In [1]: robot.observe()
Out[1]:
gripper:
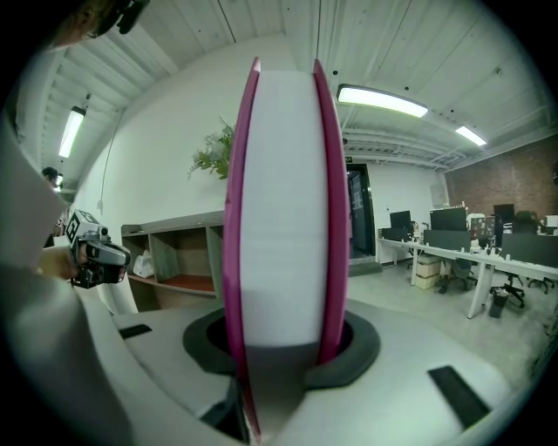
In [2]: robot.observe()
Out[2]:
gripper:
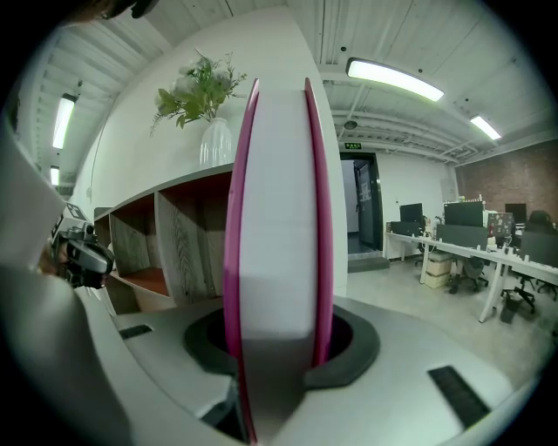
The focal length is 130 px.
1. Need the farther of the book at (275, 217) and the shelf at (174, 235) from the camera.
the shelf
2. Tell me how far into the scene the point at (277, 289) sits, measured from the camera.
57 millimetres
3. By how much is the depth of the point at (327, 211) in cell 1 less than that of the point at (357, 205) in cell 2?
2995 millimetres
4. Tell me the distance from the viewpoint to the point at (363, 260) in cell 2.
2504 millimetres
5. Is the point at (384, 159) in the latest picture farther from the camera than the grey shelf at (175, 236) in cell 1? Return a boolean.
true
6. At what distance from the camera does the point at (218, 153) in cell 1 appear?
345 millimetres
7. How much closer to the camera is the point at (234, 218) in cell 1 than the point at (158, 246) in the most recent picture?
130 millimetres
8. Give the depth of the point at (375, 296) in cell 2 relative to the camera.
1529 millimetres
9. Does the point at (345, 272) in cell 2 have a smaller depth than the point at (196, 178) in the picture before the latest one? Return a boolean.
true
